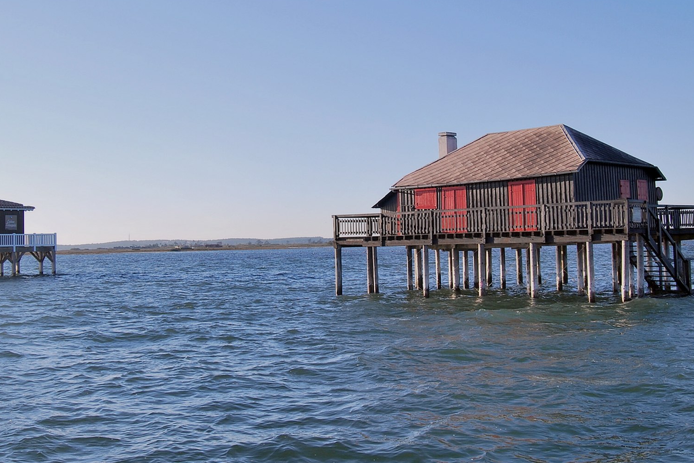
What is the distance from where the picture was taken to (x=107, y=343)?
24556 millimetres

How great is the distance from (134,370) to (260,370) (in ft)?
11.0

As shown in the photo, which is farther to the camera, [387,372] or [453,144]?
[453,144]

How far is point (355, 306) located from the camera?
34.4m

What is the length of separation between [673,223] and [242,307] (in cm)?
1990

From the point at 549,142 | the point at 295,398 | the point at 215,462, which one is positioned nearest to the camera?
the point at 215,462

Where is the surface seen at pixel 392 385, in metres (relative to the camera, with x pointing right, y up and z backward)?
(0.98, -3.35, -16.79)

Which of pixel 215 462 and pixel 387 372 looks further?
pixel 387 372

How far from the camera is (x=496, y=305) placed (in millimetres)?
31492

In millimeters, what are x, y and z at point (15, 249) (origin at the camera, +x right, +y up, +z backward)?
(-24832, -1326, -55506)

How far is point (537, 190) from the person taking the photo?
3141cm

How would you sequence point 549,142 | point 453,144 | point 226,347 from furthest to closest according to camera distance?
1. point 453,144
2. point 549,142
3. point 226,347

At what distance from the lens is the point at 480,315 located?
93.4ft

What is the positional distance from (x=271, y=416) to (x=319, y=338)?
10113mm

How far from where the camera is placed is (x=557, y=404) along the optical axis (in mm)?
14482

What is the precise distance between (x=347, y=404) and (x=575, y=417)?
14.2 ft

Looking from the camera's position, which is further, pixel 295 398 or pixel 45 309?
pixel 45 309

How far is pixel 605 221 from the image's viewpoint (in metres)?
29.4

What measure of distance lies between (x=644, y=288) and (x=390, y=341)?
41.9 ft

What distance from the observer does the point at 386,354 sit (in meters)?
20.6

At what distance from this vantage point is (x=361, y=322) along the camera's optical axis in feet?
92.2

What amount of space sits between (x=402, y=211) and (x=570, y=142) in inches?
325

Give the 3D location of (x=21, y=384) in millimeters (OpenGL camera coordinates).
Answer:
(-7739, -3634, -17777)
